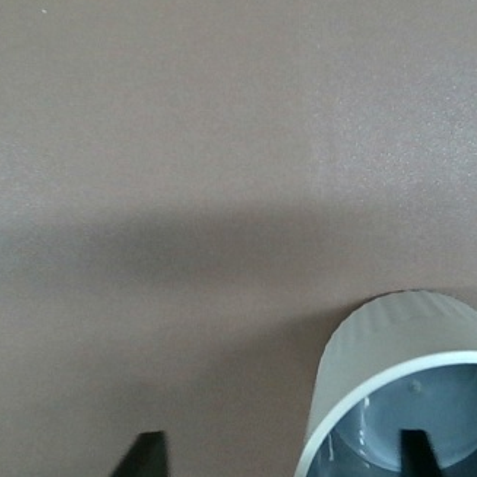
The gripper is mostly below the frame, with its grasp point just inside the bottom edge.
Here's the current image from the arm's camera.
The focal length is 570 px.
Would you say the cup at (x=433, y=355) is less than 3 centimetres from the gripper's fingertips?
(1) No
(2) Yes
1
